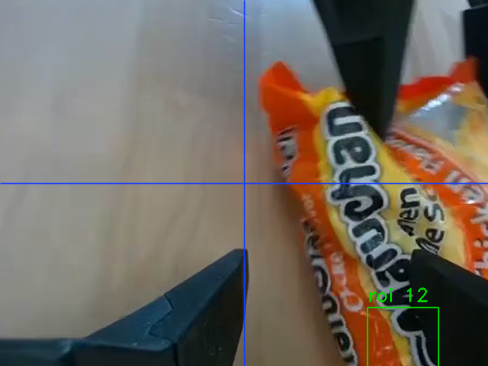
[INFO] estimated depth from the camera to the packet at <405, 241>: 116 millimetres
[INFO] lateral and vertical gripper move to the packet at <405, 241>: 25 millimetres right / 3 millimetres up
